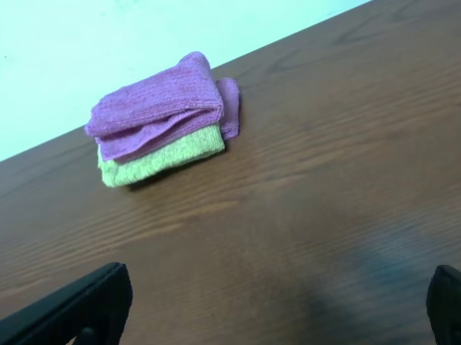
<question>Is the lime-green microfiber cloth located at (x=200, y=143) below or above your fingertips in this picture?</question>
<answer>above</answer>
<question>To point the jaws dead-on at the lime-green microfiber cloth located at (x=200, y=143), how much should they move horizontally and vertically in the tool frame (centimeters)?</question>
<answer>8.7 cm to the left / 7.1 cm down</answer>
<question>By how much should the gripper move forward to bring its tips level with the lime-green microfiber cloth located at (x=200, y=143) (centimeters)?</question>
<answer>27.7 cm</answer>
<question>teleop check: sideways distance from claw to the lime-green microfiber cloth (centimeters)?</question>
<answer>8.7 cm to the left</answer>
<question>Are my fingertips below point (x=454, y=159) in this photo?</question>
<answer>yes</answer>
